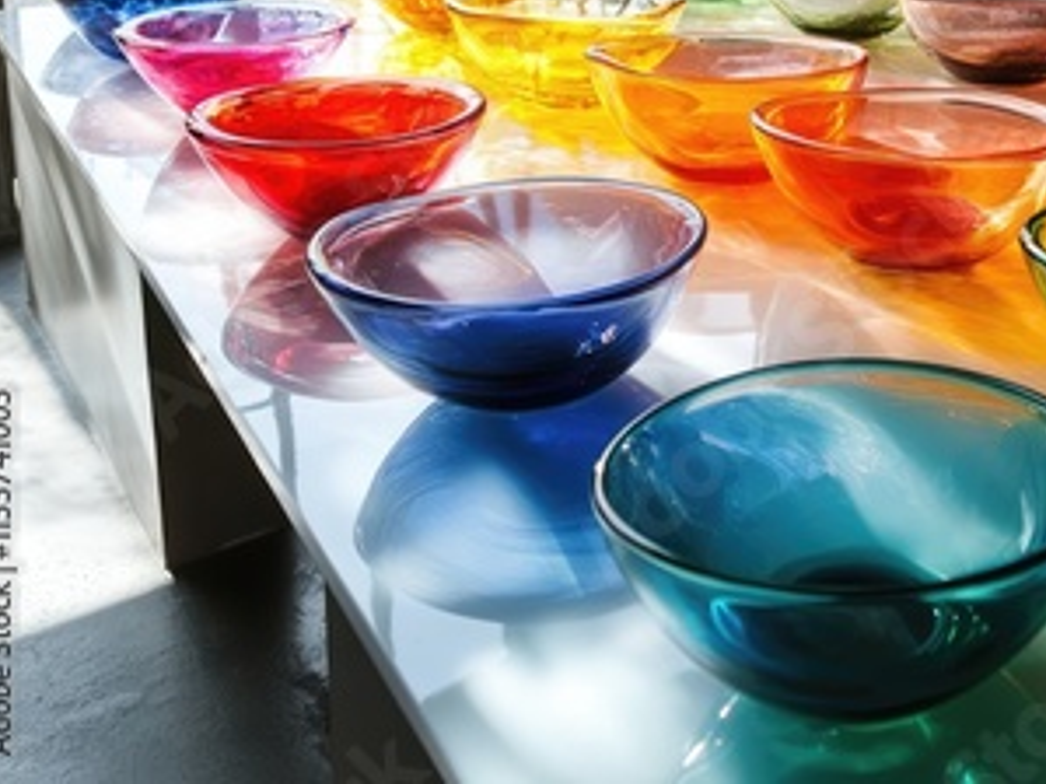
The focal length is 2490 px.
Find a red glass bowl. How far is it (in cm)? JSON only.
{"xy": [918, 169], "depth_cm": 104.4}
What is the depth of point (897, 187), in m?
1.052
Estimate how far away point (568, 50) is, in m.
1.331
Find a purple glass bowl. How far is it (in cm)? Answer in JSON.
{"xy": [512, 285], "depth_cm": 103.4}
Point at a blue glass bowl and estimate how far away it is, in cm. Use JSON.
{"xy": [855, 526], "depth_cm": 84.4}
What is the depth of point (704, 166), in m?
1.192
